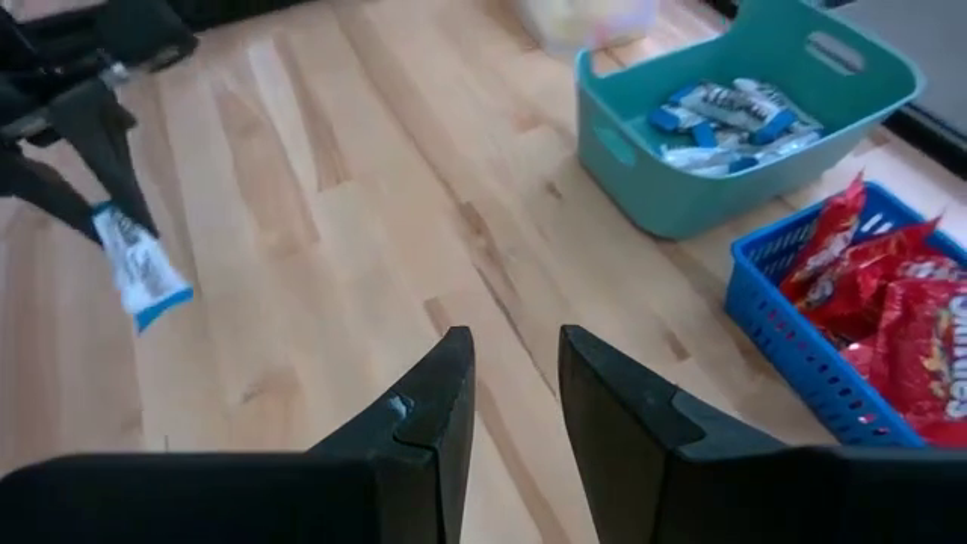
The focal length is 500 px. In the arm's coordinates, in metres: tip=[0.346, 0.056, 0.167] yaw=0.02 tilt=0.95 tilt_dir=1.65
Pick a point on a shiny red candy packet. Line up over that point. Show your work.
Shiny red candy packet: pixel (837, 221)
Spot straight below the gripper: (528, 494)
Gap right in the picture ~ 0.180 m
Gap up in the picture ~ 0.129 m
Picture right, in the arm's axes = (cos(yaw), sin(yaw)) = (cos(0.02), sin(0.02)) = (1.000, 0.020)
Picture up, in the arm's axes = (-sin(yaw), cos(yaw)) = (-0.020, 1.000)
Move = gap right * picture right + gap up * picture up = 0.180 * (1.000, 0.020) + 0.129 * (-0.020, 1.000) = (0.177, 0.133) m
Target = tip + move = (0.346, 0.056) + (0.177, 0.133) = (0.523, 0.189) m
Distance to move = sqrt(0.177**2 + 0.133**2) = 0.221 m
Lined up before the move (within 0.02 m)? 0.221 >= 0.02, so no
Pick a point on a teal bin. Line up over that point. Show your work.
Teal bin: pixel (787, 46)
Spot straight below the gripper: (528, 494)
Gap right in the picture ~ 0.219 m
Gap up in the picture ~ 0.314 m
Picture right, in the arm's axes = (cos(yaw), sin(yaw)) = (cos(0.02), sin(0.02)) = (1.000, 0.020)
Picture up, in the arm's axes = (-sin(yaw), cos(yaw)) = (-0.020, 1.000)
Move = gap right * picture right + gap up * picture up = 0.219 * (1.000, 0.020) + 0.314 * (-0.020, 1.000) = (0.213, 0.318) m
Target = tip + move = (0.346, 0.056) + (0.213, 0.318) = (0.559, 0.374) m
Distance to move = sqrt(0.213**2 + 0.318**2) = 0.383 m
Lined up before the move (within 0.02 m)? 0.383 >= 0.02, so no
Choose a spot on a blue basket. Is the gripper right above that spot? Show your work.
Blue basket: pixel (848, 405)
Spot straight below the gripper: (528, 494)
Gap right in the picture ~ 0.159 m
Gap up in the picture ~ 0.033 m
Picture right, in the arm's axes = (cos(yaw), sin(yaw)) = (cos(0.02), sin(0.02)) = (1.000, 0.020)
Picture up, in the arm's axes = (-sin(yaw), cos(yaw)) = (-0.020, 1.000)
Move = gap right * picture right + gap up * picture up = 0.159 * (1.000, 0.020) + 0.033 * (-0.020, 1.000) = (0.158, 0.036) m
Target = tip + move = (0.346, 0.056) + (0.158, 0.036) = (0.504, 0.092) m
Distance to move = sqrt(0.158**2 + 0.036**2) = 0.162 m
Lined up (within 0.02 m)? 0.162 >= 0.02, so no
